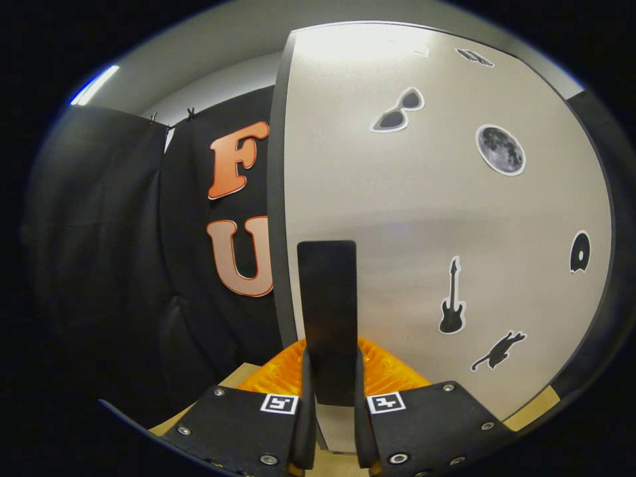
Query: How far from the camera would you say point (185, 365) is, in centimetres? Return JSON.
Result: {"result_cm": 56.2}
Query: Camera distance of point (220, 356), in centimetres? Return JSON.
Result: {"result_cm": 59.3}
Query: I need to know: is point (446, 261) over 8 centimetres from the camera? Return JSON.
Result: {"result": true}
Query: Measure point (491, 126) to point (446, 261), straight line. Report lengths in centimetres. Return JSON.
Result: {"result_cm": 11.3}
